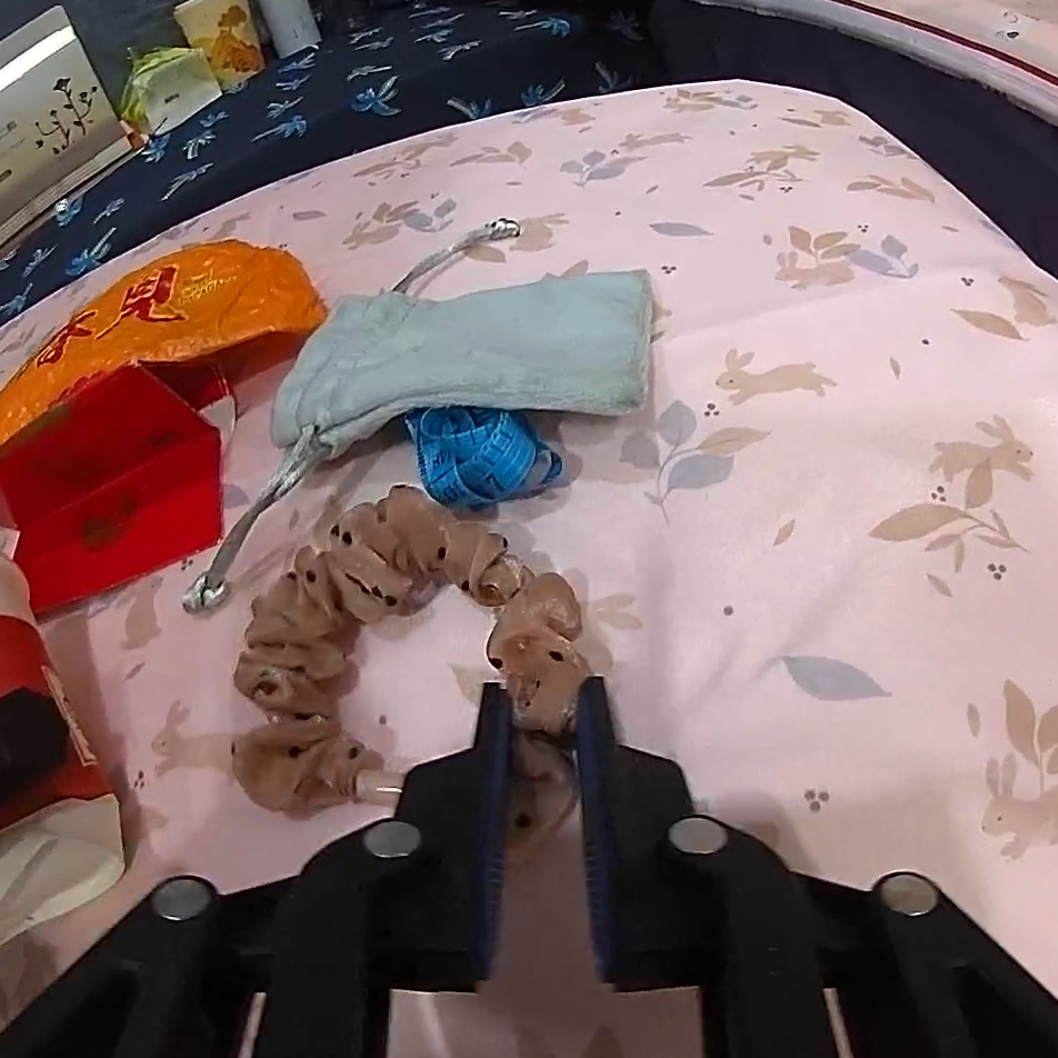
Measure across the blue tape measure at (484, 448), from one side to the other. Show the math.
Real span ≈ 2.1 cm
Edges: (474, 408), (498, 504)
Span in the image = √((498 − 474)² + (504 − 408)²) = 99 px
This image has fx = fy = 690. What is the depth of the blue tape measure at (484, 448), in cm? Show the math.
Depth = focal length × real span ÷ span in the image = 690 × 2.1 ÷ 99 = 14.6 cm
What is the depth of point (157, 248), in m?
0.30
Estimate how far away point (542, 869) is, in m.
0.11
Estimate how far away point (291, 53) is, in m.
0.65
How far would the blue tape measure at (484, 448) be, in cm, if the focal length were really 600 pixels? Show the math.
Depth = focal length × real span ÷ span in the image = 600 × 2.1 ÷ 99 = 12.7 cm
